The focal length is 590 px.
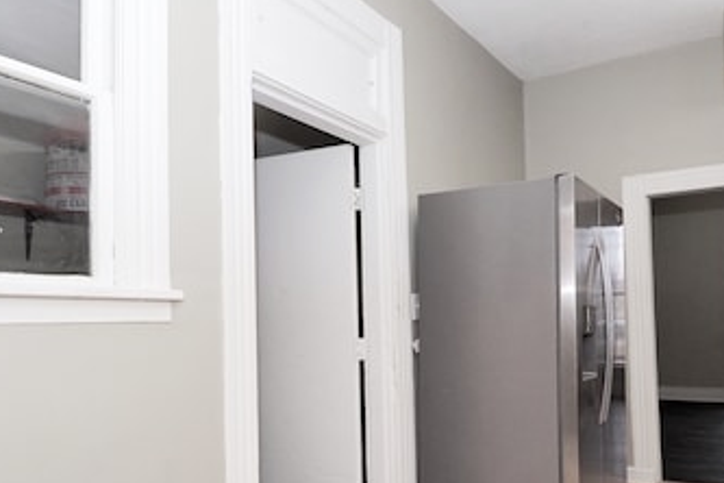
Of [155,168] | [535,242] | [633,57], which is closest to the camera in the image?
[155,168]

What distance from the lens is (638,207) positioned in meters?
3.67

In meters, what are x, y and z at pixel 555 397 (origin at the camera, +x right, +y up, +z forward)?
(0.81, -0.65, 2.28)

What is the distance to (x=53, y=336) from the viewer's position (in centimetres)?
159

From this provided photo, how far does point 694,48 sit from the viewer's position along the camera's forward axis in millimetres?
3579

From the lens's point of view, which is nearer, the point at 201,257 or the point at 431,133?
the point at 201,257

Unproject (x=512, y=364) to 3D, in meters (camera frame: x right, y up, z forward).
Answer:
(0.66, -0.53, 2.42)

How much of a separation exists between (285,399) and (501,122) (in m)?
2.29

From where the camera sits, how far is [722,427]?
4.99 m

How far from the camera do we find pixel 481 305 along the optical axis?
8.34 ft

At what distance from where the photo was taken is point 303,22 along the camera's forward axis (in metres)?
2.48

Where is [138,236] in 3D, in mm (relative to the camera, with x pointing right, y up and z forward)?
(-611, 4, 1808)

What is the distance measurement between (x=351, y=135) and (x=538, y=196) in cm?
88

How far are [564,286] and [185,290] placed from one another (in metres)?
1.43

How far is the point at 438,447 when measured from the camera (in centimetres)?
262

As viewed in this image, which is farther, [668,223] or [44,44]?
[668,223]

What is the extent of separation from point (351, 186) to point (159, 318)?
1.23m

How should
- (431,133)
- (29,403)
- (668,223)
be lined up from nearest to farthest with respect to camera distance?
1. (29,403)
2. (431,133)
3. (668,223)

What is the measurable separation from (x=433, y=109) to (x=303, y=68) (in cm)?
98

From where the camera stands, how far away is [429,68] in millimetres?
3219

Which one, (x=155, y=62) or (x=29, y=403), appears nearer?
(x=29, y=403)

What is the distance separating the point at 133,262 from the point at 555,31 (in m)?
2.89

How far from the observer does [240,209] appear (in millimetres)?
2084
